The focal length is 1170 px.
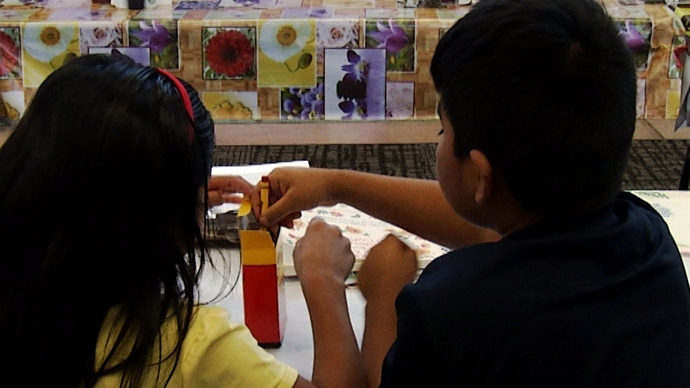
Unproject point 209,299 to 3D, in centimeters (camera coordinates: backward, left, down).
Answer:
(-138, 16, 12)

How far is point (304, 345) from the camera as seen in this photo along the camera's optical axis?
1.25m

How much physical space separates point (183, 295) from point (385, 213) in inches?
17.6

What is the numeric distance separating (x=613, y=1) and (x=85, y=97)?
2.14 m

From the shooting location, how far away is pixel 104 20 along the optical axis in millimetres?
2691

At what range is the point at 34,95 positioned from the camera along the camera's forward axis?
3.26 feet

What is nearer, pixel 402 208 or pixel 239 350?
pixel 239 350

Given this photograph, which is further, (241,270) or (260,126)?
(260,126)

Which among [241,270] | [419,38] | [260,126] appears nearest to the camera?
[241,270]

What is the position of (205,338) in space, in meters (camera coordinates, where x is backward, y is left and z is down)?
(-1.01, 0.12, 0.13)

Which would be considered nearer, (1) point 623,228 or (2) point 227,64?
(1) point 623,228

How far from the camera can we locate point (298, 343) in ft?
4.12

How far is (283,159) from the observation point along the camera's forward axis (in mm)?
3917

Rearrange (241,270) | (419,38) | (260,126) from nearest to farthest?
(241,270)
(419,38)
(260,126)

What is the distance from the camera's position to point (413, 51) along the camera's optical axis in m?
2.68

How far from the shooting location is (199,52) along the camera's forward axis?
8.83ft

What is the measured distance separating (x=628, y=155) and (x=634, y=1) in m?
1.98

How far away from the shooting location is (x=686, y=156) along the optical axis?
336 cm

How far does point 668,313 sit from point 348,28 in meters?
1.79

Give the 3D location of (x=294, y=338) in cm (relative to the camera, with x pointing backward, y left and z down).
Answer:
(-127, 5, 16)

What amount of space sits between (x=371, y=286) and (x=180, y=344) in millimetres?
294

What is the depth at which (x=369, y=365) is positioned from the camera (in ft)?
3.65

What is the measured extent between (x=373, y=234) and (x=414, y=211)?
147 mm
